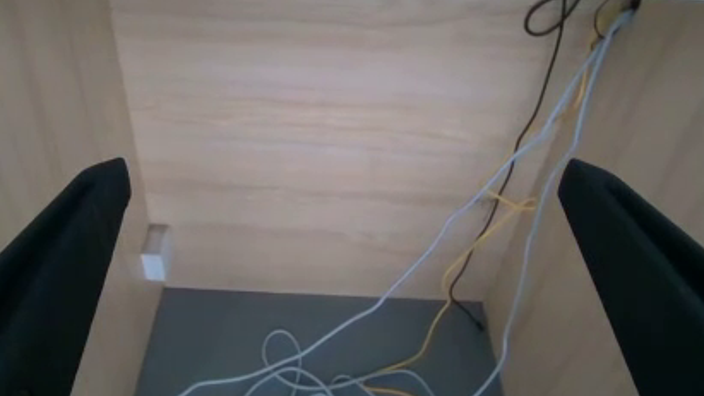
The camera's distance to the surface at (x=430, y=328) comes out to 126.8 cm.
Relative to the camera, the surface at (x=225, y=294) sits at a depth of 126.8 cm.
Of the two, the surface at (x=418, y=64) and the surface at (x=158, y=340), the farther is the surface at (x=158, y=340).
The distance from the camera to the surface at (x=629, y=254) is 11.2 cm.
